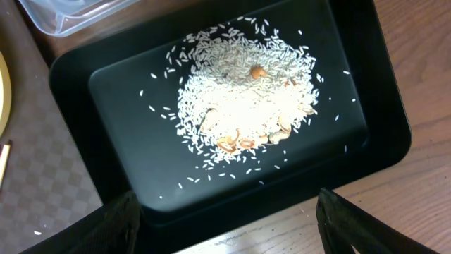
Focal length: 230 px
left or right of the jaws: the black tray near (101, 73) Left
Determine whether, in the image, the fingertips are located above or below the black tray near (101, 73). Below
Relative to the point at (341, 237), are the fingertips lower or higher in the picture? Higher
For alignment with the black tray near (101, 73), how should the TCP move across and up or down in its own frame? Left by 4.6 in, up by 1.1 in
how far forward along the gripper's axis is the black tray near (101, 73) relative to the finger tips 5.7 in
